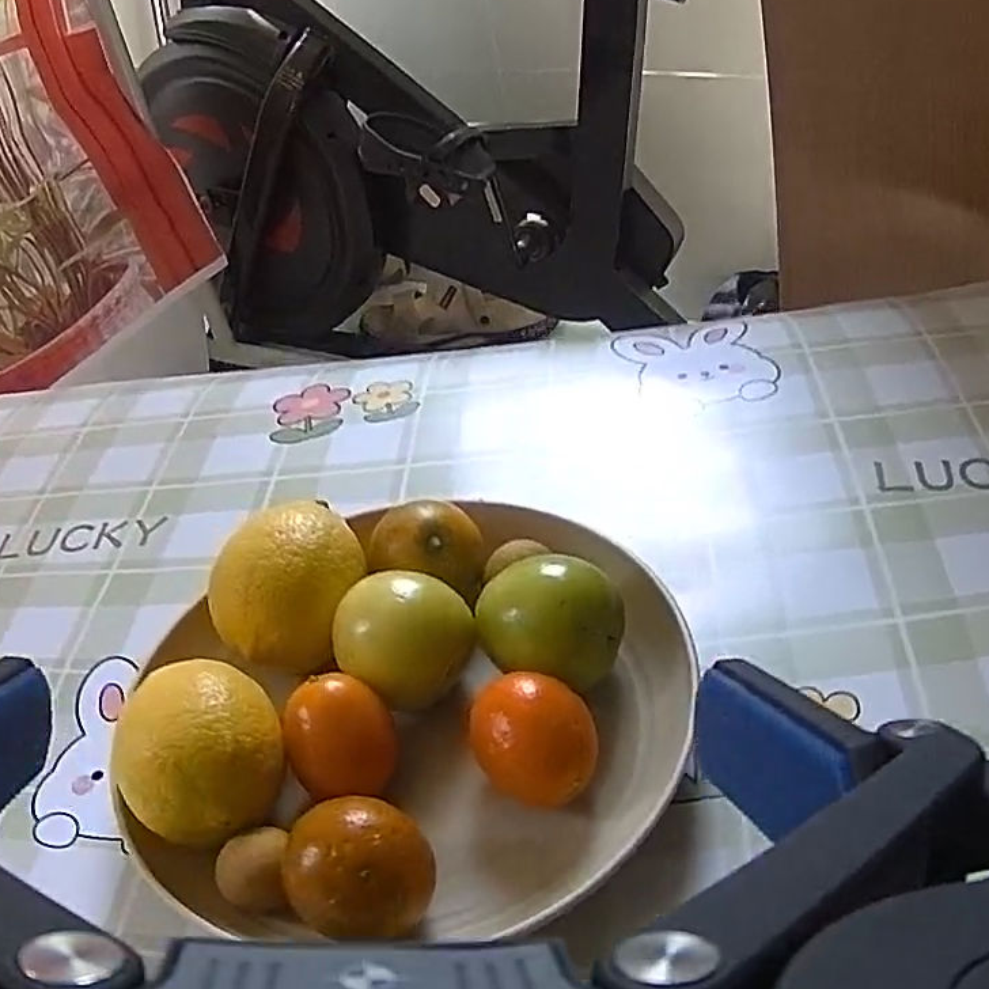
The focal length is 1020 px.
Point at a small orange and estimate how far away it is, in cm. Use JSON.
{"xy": [534, 734], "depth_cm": 27.9}
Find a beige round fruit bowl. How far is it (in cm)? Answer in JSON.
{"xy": [511, 863], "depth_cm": 27.6}
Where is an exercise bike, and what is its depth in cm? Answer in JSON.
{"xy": [322, 163], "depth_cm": 124.0}
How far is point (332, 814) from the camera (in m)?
0.265
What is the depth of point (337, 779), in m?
0.291
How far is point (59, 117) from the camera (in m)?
1.208
